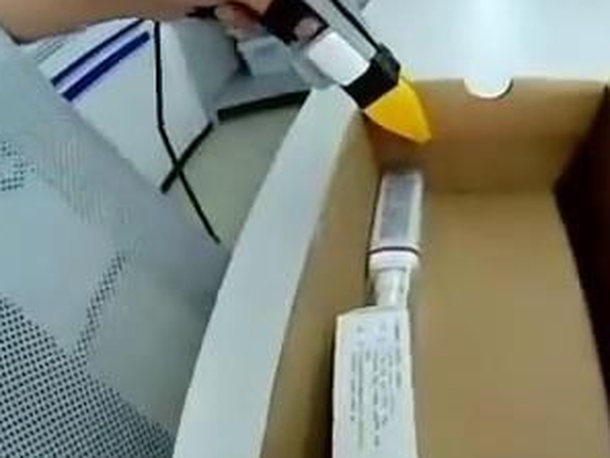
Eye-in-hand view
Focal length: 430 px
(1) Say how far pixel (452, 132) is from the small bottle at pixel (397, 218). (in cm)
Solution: roughly 6.9 centimetres
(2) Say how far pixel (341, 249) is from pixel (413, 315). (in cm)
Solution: roughly 5.8 centimetres
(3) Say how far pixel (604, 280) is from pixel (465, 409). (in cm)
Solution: roughly 11.1 centimetres
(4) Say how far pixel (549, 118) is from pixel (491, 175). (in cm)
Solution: roughly 5.7 centimetres
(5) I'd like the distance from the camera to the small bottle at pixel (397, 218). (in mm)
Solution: roughly 246 millimetres
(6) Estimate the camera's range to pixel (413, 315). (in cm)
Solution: roughly 22.1 centimetres
